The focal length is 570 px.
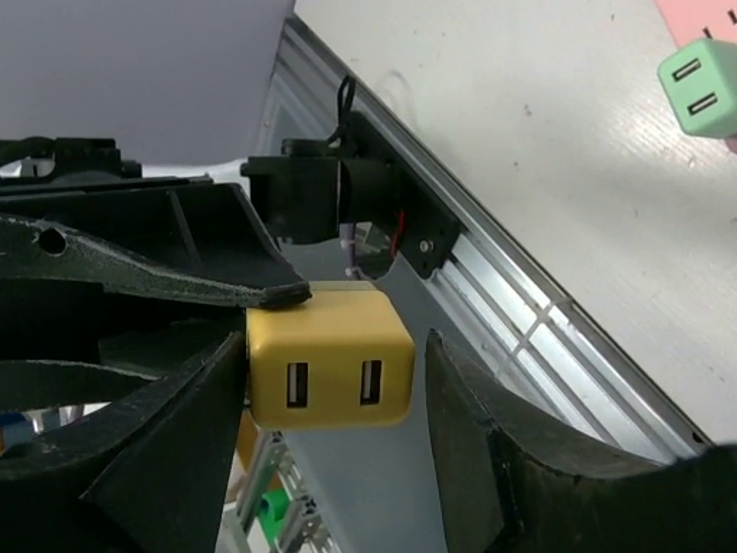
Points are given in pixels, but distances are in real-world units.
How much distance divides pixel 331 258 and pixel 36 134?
14.82 inches

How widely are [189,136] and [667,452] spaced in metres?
0.651

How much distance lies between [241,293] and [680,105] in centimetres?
22.9

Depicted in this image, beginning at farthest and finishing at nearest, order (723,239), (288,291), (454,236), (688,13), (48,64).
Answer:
(48,64) → (454,236) → (723,239) → (688,13) → (288,291)

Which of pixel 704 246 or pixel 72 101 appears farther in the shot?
pixel 72 101

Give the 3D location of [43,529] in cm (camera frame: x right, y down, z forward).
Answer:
(-3.1, 2.4, 5.2)

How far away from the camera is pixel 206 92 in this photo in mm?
720

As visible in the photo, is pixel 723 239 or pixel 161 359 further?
pixel 723 239

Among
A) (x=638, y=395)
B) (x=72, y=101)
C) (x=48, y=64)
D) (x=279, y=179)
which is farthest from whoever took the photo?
(x=72, y=101)

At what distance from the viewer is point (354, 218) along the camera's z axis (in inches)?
20.60

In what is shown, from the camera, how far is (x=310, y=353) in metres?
0.134

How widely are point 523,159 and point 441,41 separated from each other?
0.458 ft

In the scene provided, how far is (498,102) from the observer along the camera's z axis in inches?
17.55

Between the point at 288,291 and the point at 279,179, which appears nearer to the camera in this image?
the point at 288,291

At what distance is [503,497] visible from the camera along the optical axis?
0.070 meters

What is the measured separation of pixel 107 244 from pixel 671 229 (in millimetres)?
320

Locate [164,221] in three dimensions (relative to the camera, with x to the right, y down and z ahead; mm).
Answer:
(-71, -19, 195)

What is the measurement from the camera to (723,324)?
0.329 m

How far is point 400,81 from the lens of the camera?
0.541 m

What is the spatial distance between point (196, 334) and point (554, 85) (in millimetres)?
322

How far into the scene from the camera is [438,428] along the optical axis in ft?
0.389

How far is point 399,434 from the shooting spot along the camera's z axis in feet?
1.988

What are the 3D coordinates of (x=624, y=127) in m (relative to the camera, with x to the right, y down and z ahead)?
(0.164, -0.096, 0.364)
